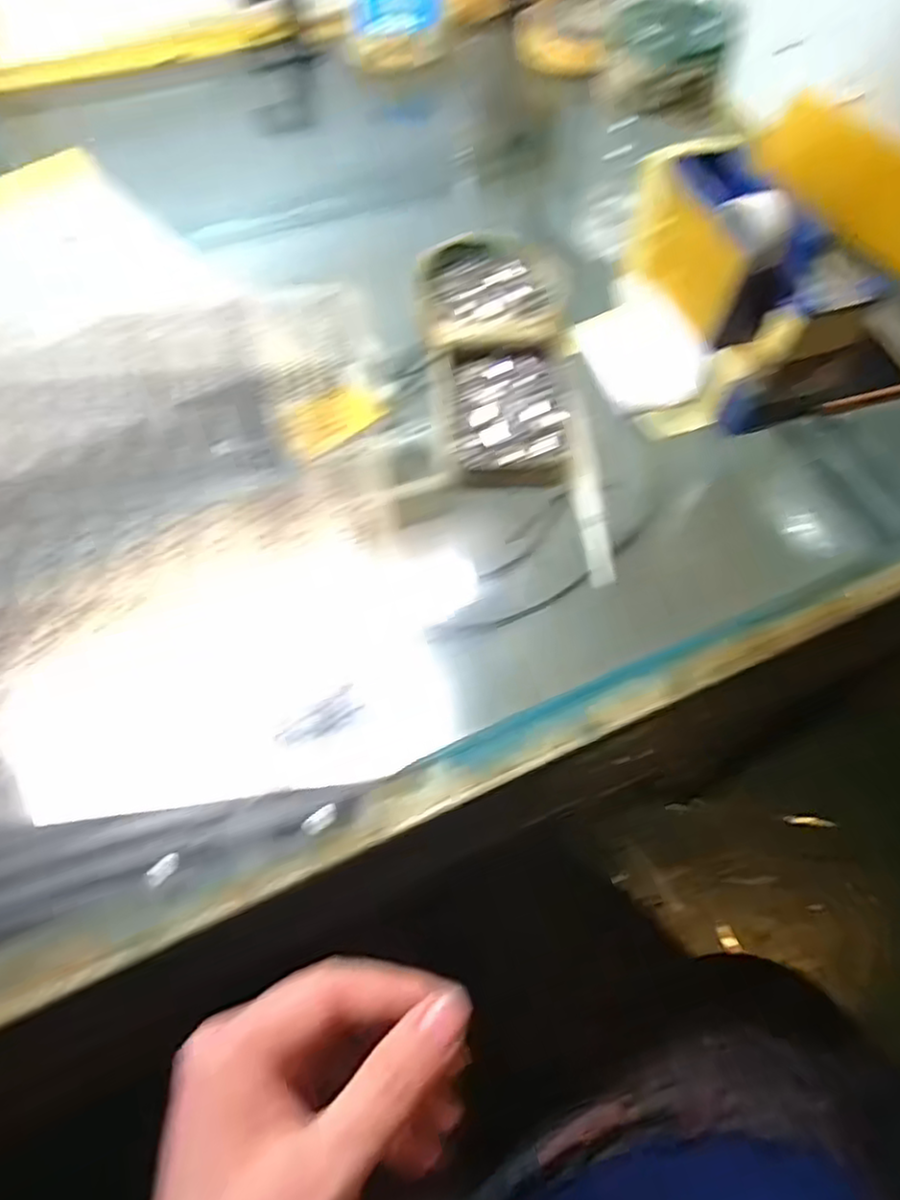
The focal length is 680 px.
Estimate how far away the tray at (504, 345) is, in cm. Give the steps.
Edges: (490, 236), (499, 487)
Actual size ≈ 13.4 cm
Apparent size = √((499 - 490)² + (487 - 236)²) = 251 px
Distance from the camera = focal length × actual size / apparent size = 680 × 13.4 / 251 = 36.3 cm
